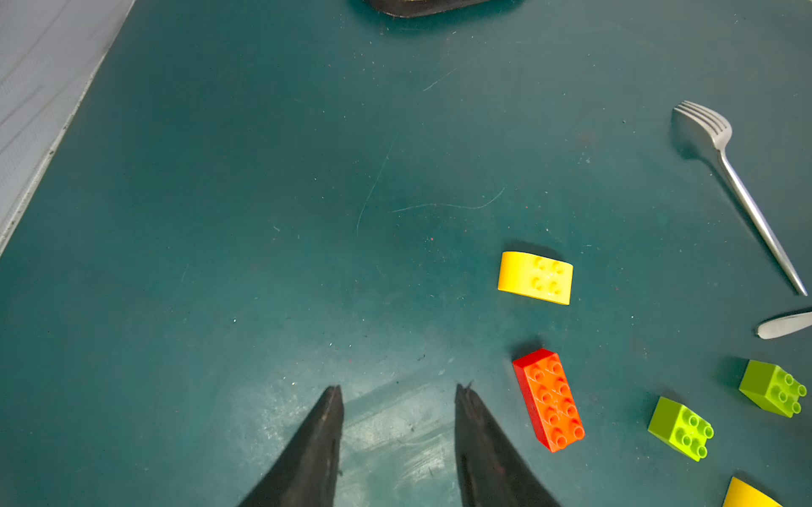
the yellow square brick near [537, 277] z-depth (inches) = 9
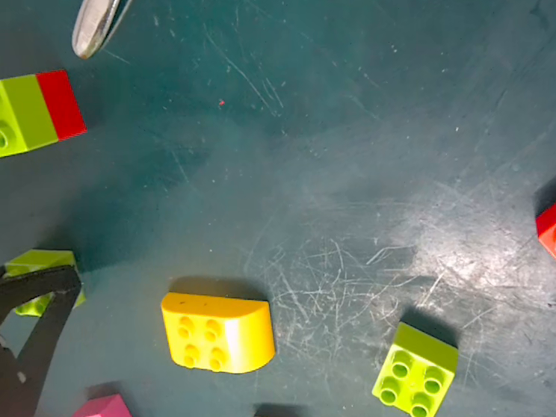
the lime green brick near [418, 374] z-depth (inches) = 9
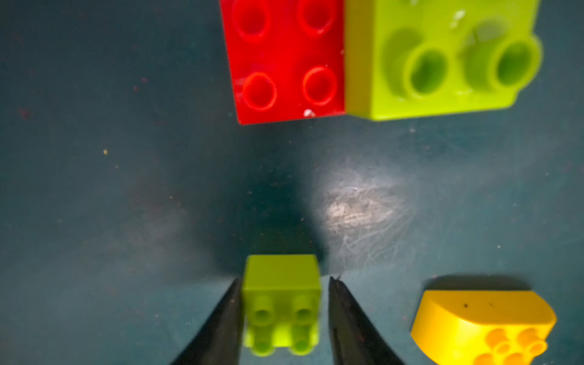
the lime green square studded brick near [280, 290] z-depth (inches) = 3
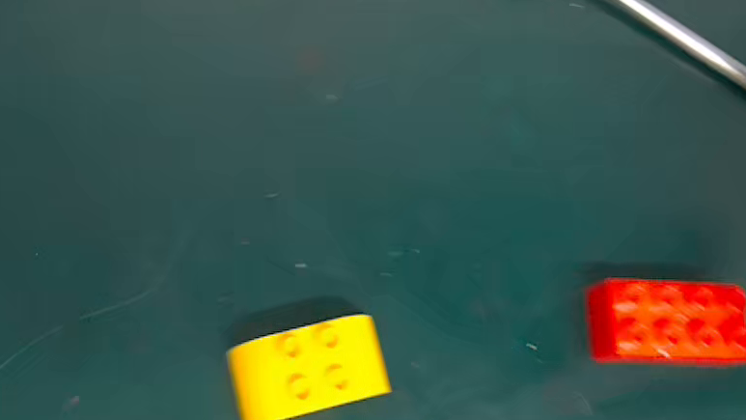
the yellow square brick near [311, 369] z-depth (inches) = 10
